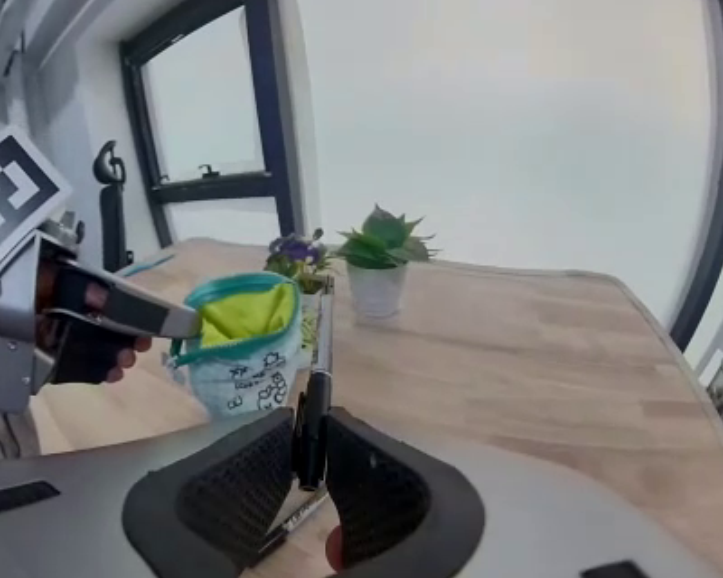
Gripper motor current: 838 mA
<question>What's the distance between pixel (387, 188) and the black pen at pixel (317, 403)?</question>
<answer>38.4 inches</answer>
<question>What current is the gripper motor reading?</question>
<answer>The gripper motor current reads 838 mA.</answer>
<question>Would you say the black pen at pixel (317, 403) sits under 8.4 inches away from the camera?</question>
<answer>yes</answer>
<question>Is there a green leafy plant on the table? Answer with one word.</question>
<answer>Yes</answer>
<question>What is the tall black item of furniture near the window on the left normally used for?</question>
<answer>It is a chair, which is normally used for sitting on.</answer>
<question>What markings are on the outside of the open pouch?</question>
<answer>It has black line drawings and lettering on a pale background.</answer>
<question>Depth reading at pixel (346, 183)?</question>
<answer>40.0 inches</answer>
